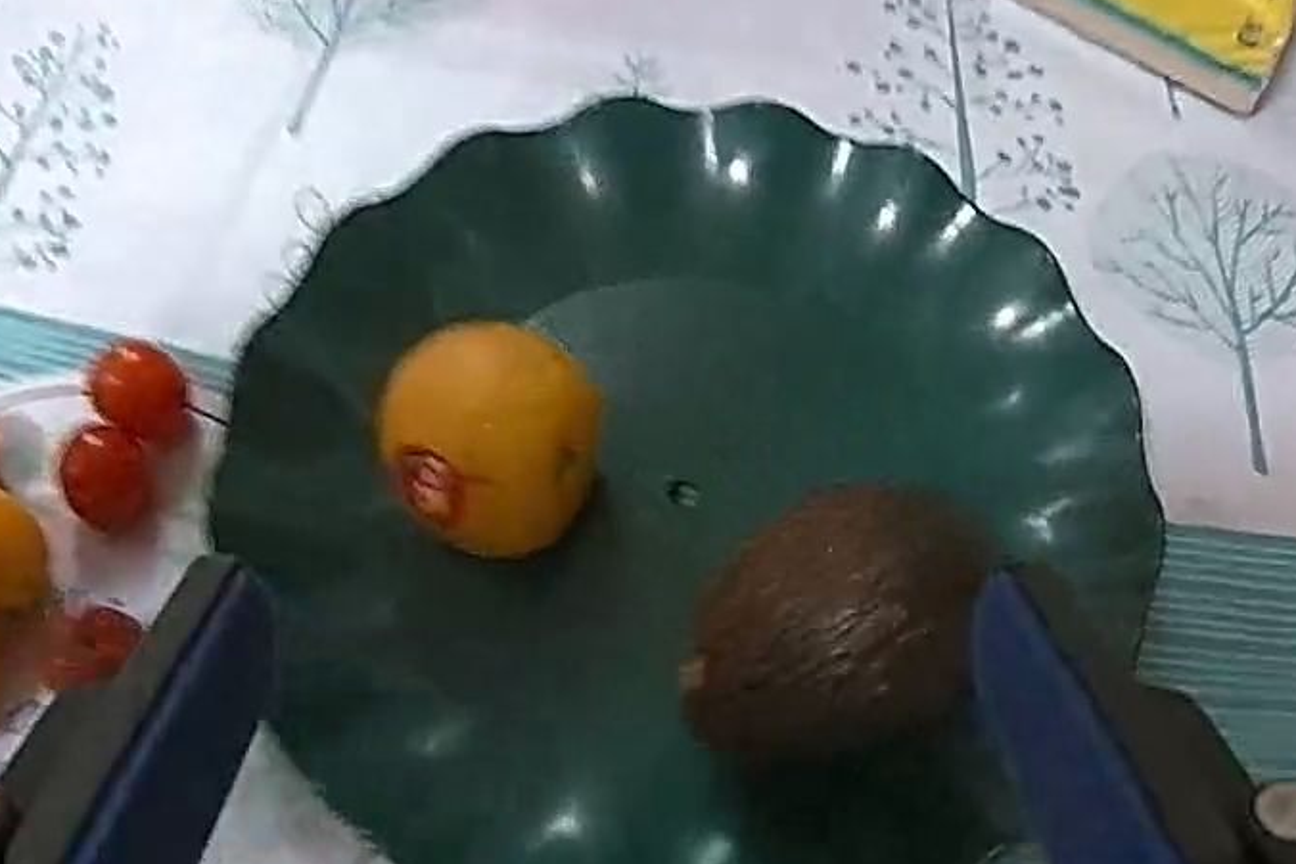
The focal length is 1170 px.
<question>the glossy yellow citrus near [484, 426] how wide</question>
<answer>about 5.3 centimetres</answer>
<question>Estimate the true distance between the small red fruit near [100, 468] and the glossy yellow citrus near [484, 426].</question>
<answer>about 11.0 centimetres</answer>
